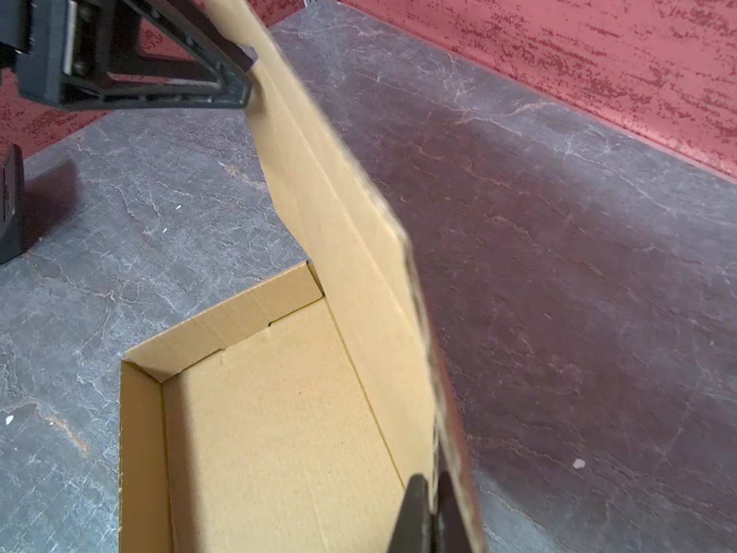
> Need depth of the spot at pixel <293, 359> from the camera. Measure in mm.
Roughly 302mm from the viewpoint.
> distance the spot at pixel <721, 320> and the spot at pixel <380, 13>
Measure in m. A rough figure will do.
Looks like 0.59m.
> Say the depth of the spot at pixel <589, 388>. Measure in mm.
The depth is 248mm.
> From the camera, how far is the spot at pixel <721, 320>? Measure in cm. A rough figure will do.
The depth is 25cm.
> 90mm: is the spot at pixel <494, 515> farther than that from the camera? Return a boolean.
true
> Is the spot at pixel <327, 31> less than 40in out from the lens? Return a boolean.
true
